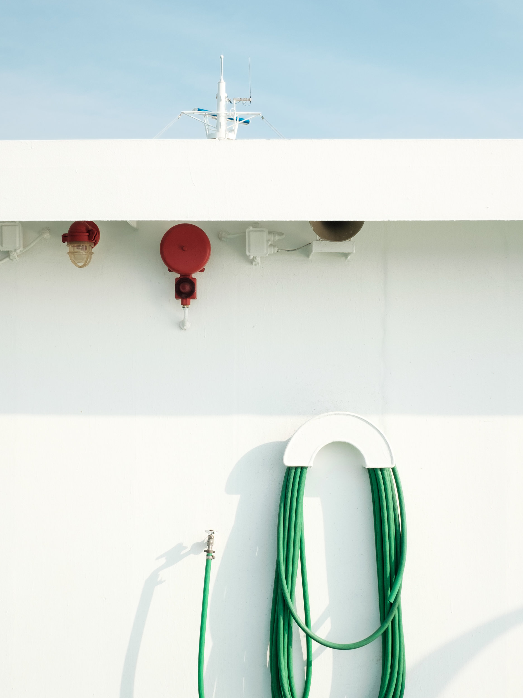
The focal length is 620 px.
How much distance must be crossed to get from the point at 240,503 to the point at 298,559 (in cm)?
33

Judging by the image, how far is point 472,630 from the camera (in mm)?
2523

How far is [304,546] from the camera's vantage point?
2.51 metres

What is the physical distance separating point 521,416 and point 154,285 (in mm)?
1612

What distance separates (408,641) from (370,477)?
27.7 inches

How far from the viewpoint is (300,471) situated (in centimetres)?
243

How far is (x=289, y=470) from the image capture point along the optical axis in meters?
2.44

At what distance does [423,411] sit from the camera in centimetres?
259

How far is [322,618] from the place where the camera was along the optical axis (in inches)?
98.9

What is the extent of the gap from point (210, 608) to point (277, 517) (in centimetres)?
46

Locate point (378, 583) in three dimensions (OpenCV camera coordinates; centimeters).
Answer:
(47, 94, 246)

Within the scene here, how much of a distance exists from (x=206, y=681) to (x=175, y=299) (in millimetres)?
1568

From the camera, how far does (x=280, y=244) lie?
8.54ft

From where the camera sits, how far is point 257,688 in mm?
2479

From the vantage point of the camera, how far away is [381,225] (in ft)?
8.63

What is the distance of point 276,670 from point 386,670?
431mm

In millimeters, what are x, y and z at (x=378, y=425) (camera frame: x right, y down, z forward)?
(486, 319, 2583)

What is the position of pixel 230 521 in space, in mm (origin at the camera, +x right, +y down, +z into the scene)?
(-127, 710, 2532)
